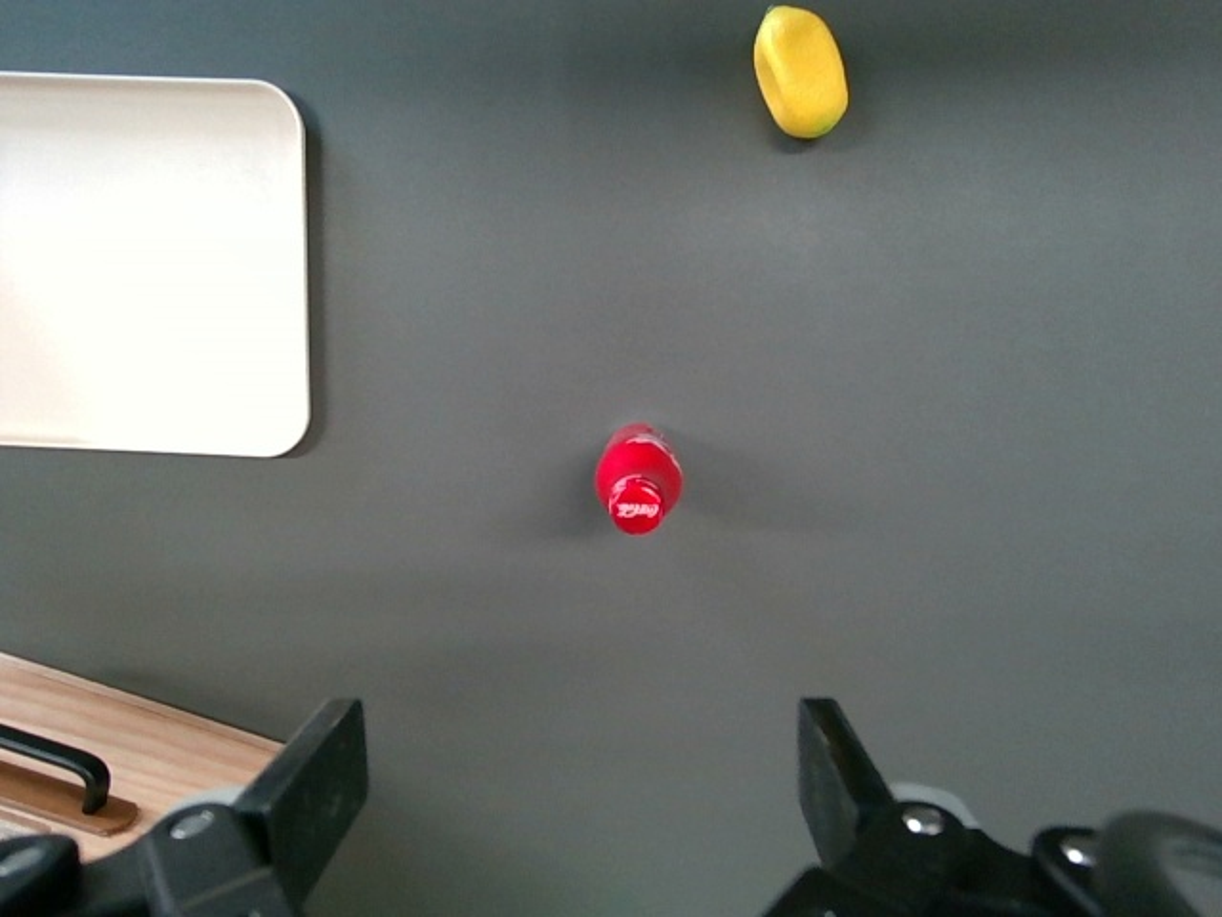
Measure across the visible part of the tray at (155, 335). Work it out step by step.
Physical span ≈ 26.5 cm
Edges: (154, 79), (154, 451)
Span in pixels = 451 - 79 = 372 px
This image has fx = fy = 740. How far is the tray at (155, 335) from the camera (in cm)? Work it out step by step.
Depth = focal length · physical span / span in pixels = 740 · 26.5 / 372 = 52.7 cm
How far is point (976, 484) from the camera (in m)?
0.541
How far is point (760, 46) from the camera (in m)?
0.477
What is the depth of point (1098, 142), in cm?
50.9
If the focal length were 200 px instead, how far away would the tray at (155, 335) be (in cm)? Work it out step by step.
Depth = focal length · physical span / span in pixels = 200 · 26.5 / 372 = 14.2 cm
